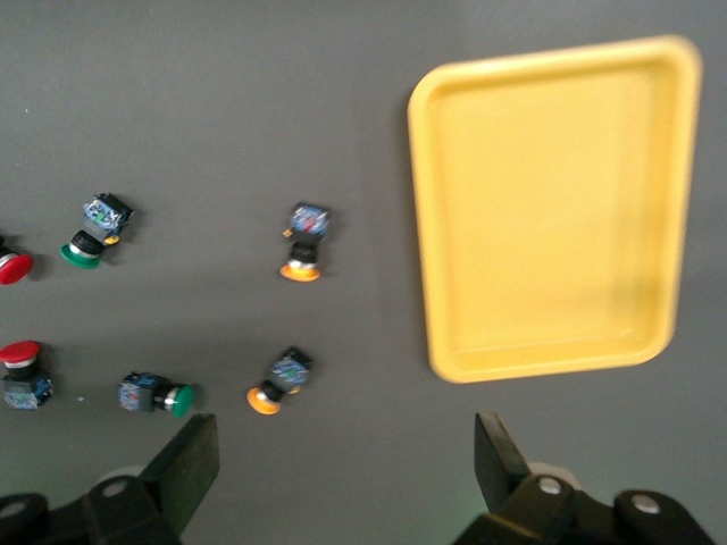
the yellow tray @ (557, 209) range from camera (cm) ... 46.4
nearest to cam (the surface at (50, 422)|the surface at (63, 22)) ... surface at (63, 22)
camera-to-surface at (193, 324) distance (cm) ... 51.6
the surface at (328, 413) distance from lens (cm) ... 55.5
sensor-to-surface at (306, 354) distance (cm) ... 52.8
